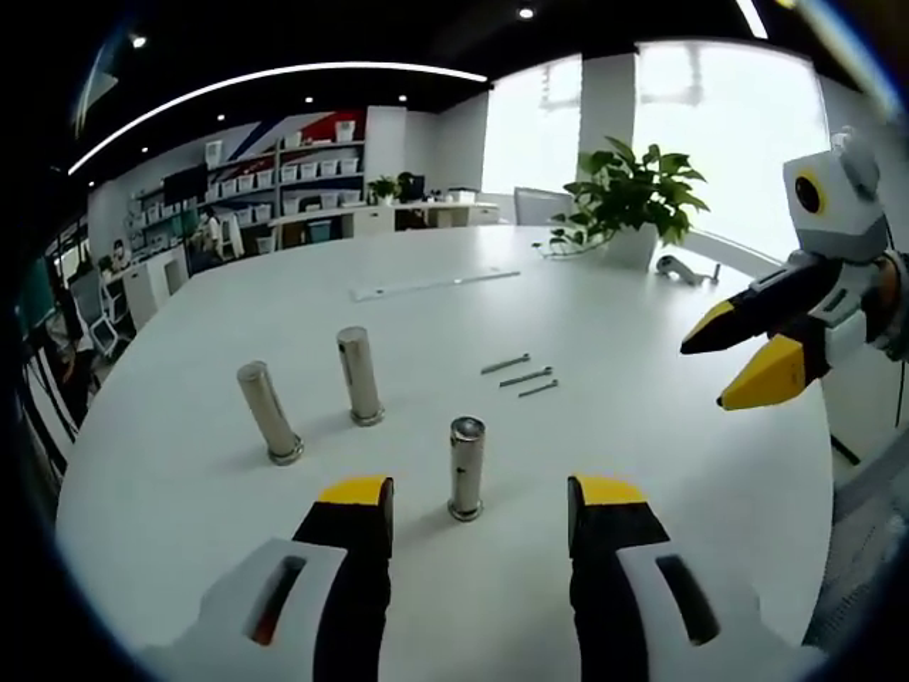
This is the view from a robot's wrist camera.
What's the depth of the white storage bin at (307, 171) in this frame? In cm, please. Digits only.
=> 362.6
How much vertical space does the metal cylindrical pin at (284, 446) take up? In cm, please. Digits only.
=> 6.5
